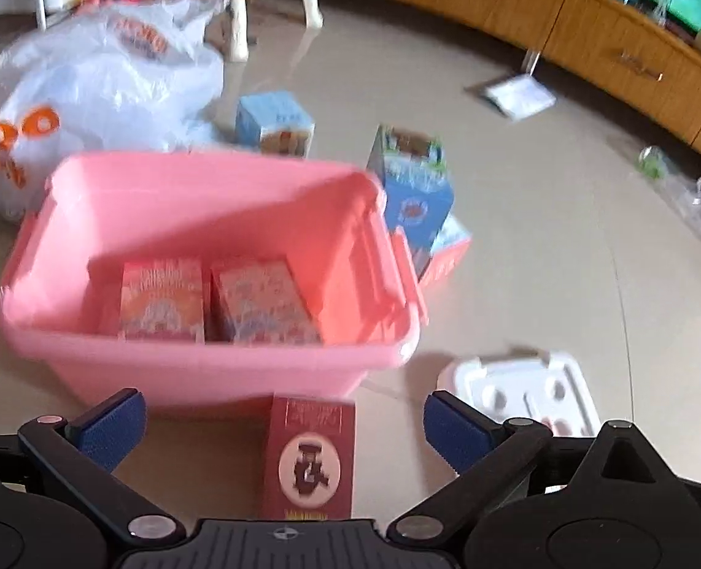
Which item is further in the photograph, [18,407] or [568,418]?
[568,418]

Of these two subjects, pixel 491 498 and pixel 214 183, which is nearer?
pixel 491 498

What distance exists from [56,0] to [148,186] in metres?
0.73

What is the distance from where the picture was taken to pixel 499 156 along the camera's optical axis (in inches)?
31.05

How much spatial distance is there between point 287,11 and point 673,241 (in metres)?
1.08

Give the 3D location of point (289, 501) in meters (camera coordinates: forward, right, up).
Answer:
(0.276, -0.037, -0.144)

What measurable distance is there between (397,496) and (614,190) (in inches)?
32.15

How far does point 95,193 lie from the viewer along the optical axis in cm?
34.4

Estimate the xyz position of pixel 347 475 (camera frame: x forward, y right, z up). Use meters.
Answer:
(0.297, 0.000, -0.132)

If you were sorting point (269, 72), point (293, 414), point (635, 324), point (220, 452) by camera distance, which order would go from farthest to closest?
point (269, 72), point (635, 324), point (220, 452), point (293, 414)

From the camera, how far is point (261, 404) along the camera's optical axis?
341mm

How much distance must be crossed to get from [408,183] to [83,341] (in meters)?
0.31

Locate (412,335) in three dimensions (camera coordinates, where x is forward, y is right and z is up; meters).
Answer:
(0.287, 0.039, -0.032)

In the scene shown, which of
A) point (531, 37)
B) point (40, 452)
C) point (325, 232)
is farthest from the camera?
point (531, 37)

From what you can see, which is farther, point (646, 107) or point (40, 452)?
point (646, 107)

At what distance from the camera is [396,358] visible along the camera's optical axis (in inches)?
10.96

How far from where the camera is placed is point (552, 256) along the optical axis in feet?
2.12

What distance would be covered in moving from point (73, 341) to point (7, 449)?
0.17 meters

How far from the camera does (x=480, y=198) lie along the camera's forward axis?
0.69m

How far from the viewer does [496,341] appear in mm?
516

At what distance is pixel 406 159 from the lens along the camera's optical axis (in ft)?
1.46

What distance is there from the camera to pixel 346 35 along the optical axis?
99.2 centimetres

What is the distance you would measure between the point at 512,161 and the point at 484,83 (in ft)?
1.11
